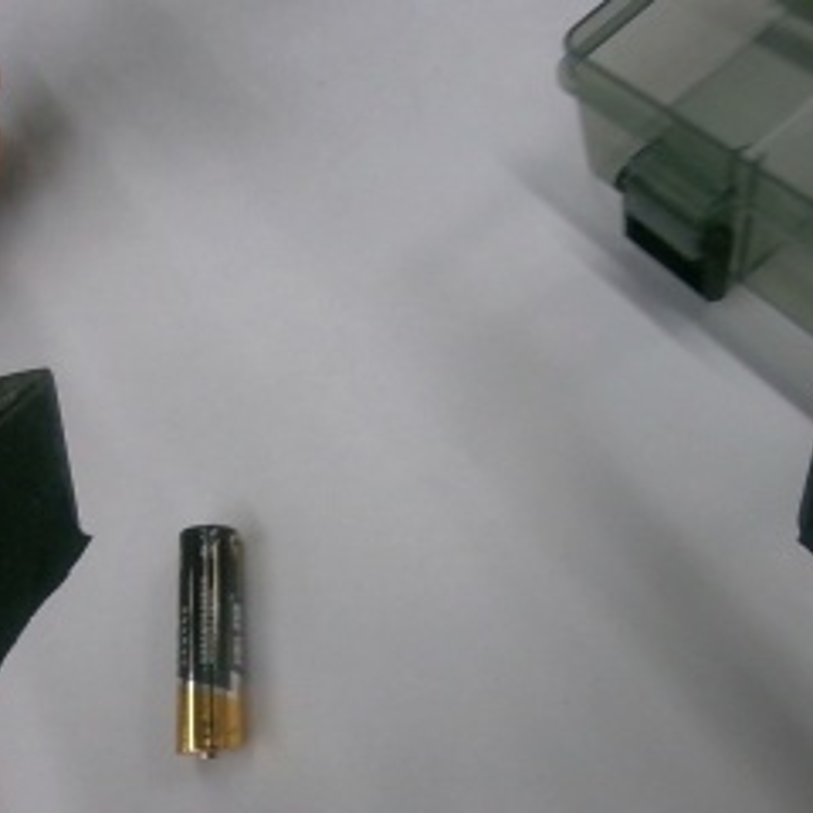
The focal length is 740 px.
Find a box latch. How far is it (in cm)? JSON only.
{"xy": [675, 238], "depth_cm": 14.7}
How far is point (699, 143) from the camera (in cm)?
13.2
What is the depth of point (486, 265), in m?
0.186
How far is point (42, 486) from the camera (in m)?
0.080
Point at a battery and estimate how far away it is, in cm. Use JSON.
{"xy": [211, 641], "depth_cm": 16.2}
